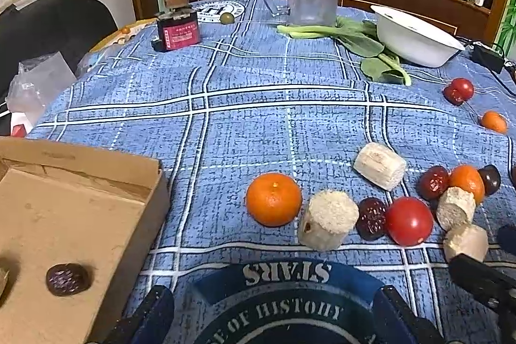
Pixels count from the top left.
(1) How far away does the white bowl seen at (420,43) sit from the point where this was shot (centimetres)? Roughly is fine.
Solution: Roughly 30 cm.
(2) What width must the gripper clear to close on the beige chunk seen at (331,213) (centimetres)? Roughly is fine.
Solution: It measures about 3 cm.
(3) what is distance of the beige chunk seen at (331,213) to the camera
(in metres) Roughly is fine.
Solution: That's 0.16 m.
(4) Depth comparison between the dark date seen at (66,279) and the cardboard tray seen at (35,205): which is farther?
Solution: That's the cardboard tray.
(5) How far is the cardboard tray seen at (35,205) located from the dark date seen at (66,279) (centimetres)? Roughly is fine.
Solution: It's about 10 cm.
